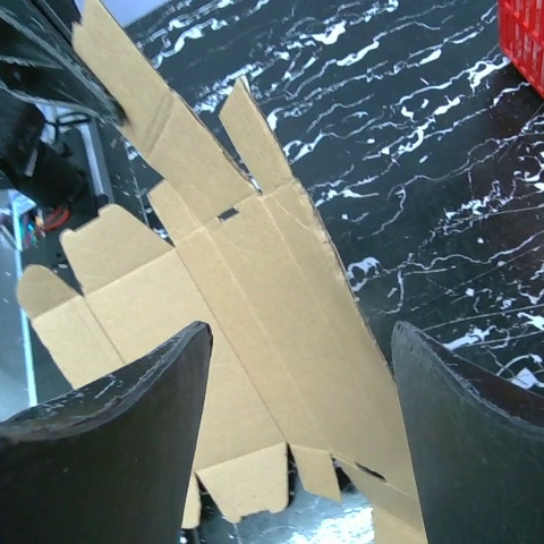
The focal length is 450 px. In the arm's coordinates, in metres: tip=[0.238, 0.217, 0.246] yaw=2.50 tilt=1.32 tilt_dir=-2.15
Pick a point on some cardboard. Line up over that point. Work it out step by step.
Cardboard: pixel (299, 380)
Where the gripper would land: (353, 391)
Error right in the picture ~ -0.039 m
Error up in the picture ~ 0.015 m
Picture right, in the arm's axes = (cos(yaw), sin(yaw)) = (cos(2.50), sin(2.50)) = (-0.801, 0.598)
Picture up, in the arm's axes = (-sin(yaw), cos(yaw)) = (-0.598, -0.801)
Move = error right * picture right + error up * picture up = -0.039 * (-0.801, 0.598) + 0.015 * (-0.598, -0.801) = (0.022, -0.035) m
New position = tip + move = (0.238, 0.217) + (0.022, -0.035) = (0.260, 0.182) m
Distance to move = sqrt(0.022**2 + (-0.035)**2) = 0.041 m
Lined up before the move (within 0.02 m)? 0.041 >= 0.02, so no
